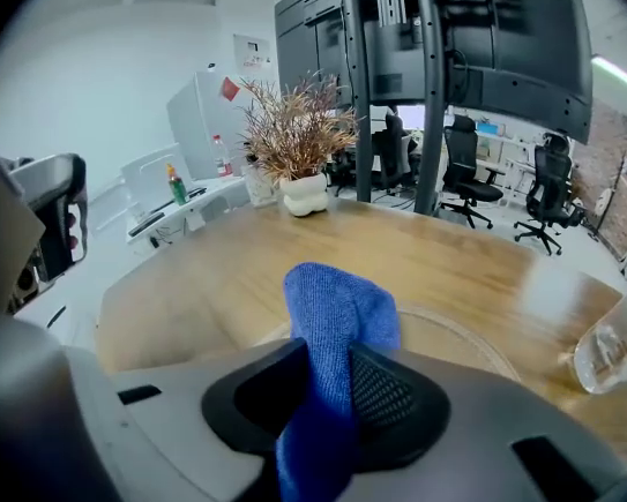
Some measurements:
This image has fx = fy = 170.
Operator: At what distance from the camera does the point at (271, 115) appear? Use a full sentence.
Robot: The range from the camera to the point at (271, 115) is 260 millimetres.
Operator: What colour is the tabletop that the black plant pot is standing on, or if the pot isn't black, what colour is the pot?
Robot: White
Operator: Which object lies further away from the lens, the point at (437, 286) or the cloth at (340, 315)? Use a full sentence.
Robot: Of the point at (437, 286) and the cloth at (340, 315), the one farther from the camera is the point at (437, 286).
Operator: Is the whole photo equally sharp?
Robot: No, parts of it are blurry, including some of the area near the edges.
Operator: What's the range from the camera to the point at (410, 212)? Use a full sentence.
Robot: From the viewpoint of this photo, the point at (410, 212) is 325 millimetres away.
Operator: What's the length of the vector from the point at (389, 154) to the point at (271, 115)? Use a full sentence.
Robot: A straight line from the point at (389, 154) to the point at (271, 115) would be 1554 millimetres long.
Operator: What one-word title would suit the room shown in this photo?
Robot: Office
